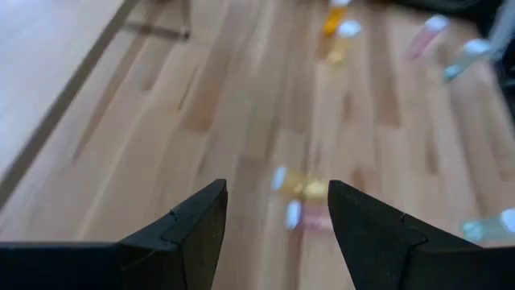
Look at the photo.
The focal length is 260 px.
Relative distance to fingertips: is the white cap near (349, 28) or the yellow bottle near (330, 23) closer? the white cap
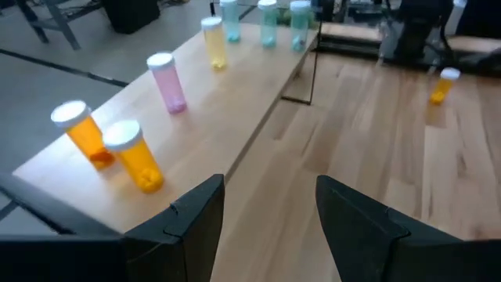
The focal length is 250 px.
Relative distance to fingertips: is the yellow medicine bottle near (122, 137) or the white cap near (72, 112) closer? the yellow medicine bottle
